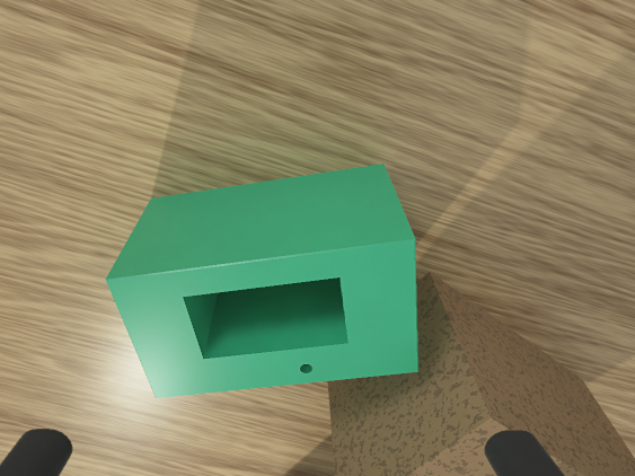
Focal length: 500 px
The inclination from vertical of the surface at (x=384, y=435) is 0°.
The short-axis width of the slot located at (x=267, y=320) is 0.03m.
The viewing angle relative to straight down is 29°.
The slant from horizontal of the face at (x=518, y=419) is 90°.
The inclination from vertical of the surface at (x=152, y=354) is 90°.
